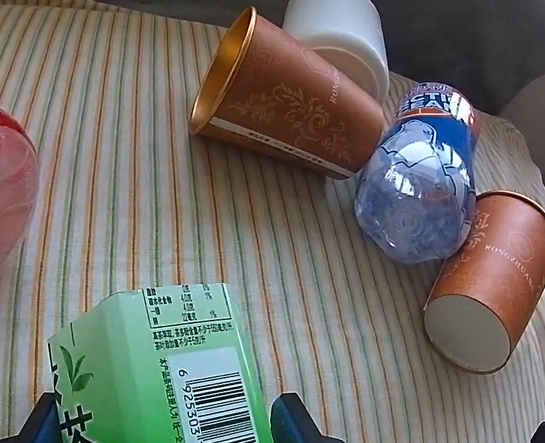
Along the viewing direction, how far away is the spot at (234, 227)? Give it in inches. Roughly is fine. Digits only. 7
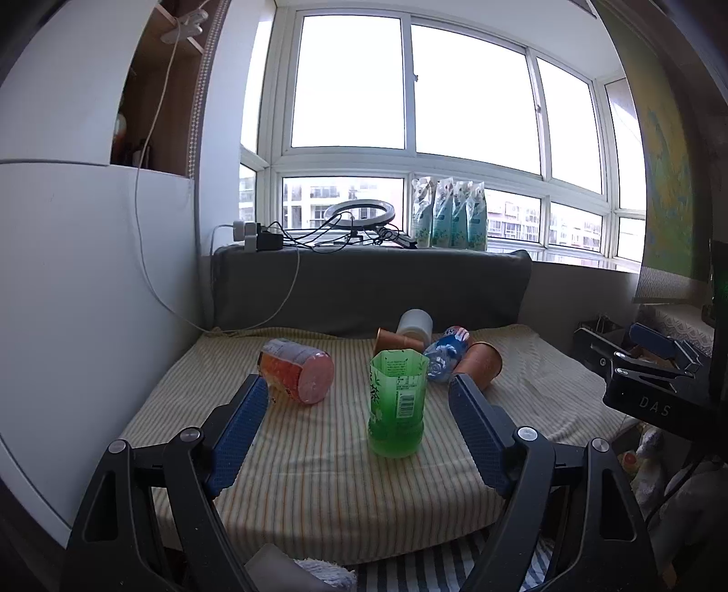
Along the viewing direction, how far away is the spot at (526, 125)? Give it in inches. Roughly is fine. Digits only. 49
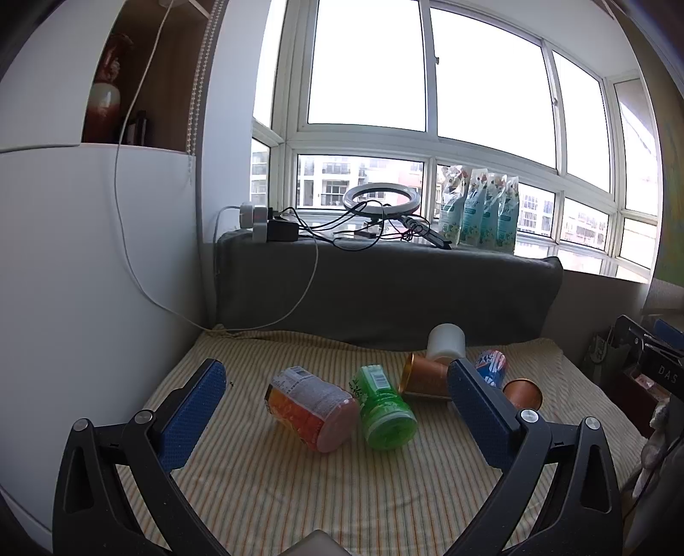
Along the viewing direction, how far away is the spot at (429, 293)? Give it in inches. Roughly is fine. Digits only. 20
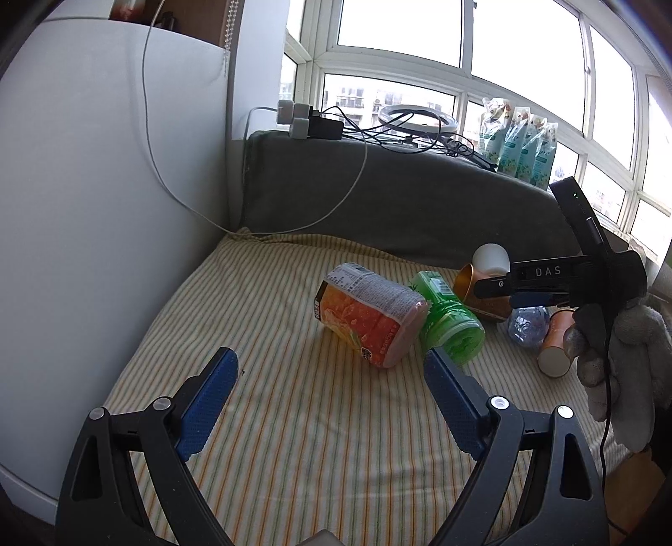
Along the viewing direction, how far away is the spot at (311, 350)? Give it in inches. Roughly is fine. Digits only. 10
